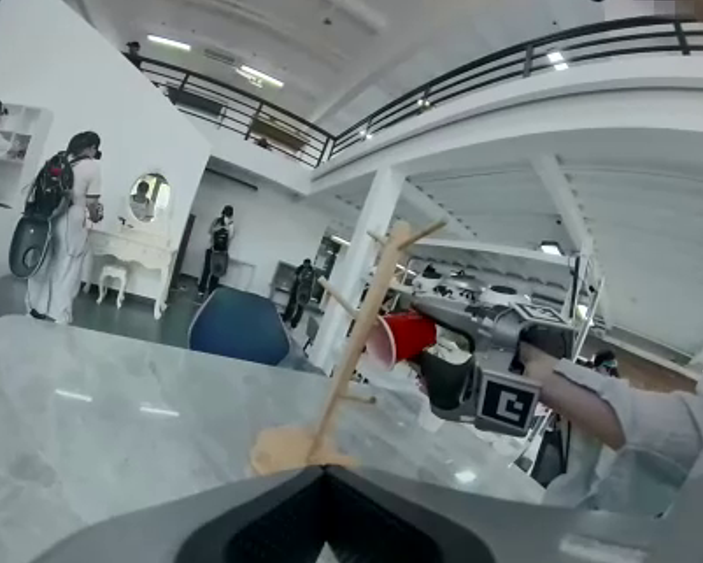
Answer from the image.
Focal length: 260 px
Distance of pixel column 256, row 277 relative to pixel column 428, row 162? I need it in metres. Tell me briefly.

About 4.07 m.

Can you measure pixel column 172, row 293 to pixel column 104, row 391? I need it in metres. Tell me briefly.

It comes to 4.11 m.

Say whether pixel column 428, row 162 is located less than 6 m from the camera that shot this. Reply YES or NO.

YES.

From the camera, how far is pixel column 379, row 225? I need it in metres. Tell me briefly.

Around 2.91 m.

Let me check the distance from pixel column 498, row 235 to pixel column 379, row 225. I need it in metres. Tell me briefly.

I get 2.29 m.

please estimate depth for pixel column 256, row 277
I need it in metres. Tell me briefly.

Its depth is about 5.37 m.

